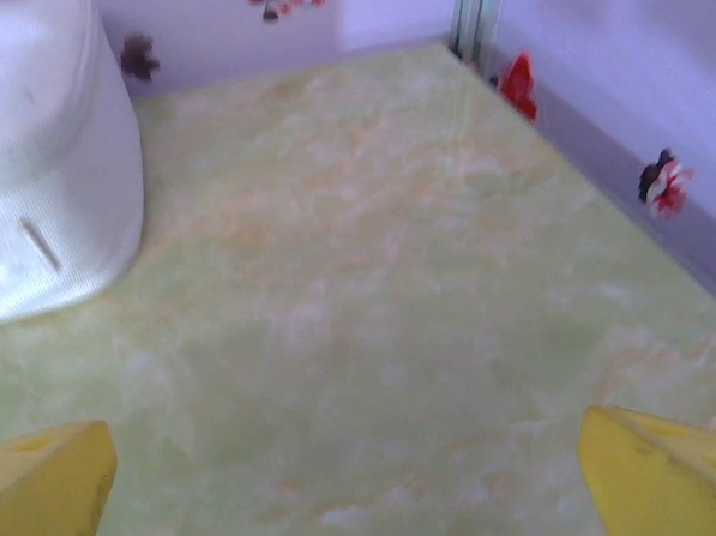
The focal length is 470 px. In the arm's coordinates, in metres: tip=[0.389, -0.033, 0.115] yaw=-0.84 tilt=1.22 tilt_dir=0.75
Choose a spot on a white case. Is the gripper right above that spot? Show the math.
White case: pixel (46, 166)
Spot straight below the gripper: below the picture
Gap right in the picture ≈ -0.126 m
Gap up in the picture ≈ 0.128 m
Picture right, in the arm's axes = (cos(yaw), sin(yaw)) = (cos(-0.84), sin(-0.84)) = (0.667, -0.745)
Picture up, in the arm's axes = (-sin(yaw), cos(yaw)) = (0.745, 0.667)
Move = gap right * picture right + gap up * picture up = -0.126 * (0.667, -0.745) + 0.128 * (0.745, 0.667) = (0.011, 0.179) m
New position = tip + move = (0.389, -0.033) + (0.011, 0.179) = (0.400, 0.146) m
Distance to move = sqrt(0.011^2 + 0.179^2) = 0.179 m
Lined up (within 0.02 m)? 0.179 >= 0.02, so no
